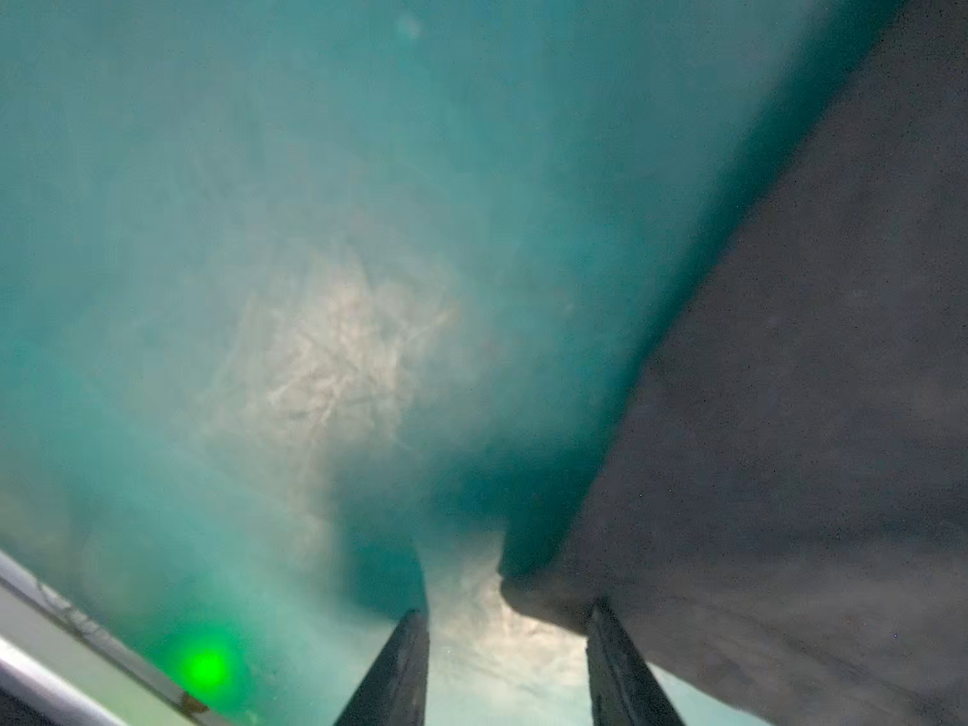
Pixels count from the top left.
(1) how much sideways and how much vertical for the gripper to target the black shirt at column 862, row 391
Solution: 67 millimetres to the right, 46 millimetres up.
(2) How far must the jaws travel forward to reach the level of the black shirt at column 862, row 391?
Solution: 6 millimetres.
